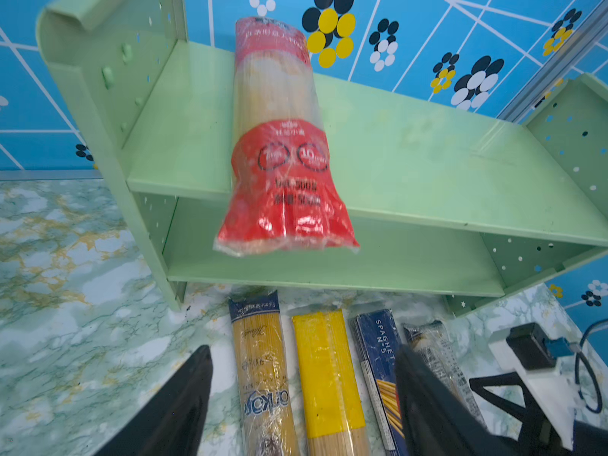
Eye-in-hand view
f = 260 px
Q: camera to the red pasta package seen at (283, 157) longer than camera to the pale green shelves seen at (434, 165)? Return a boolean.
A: False
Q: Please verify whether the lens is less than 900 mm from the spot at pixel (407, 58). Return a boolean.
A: True
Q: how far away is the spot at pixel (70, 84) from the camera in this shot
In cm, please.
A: 11.2 cm
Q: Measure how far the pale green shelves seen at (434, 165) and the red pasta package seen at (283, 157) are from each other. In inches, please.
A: 7.6 in
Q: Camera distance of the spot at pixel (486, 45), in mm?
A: 518 mm
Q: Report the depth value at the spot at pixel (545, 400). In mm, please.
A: 260 mm
